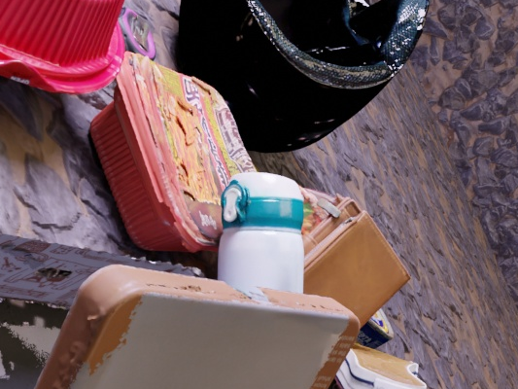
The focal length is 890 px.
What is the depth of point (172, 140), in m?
0.696
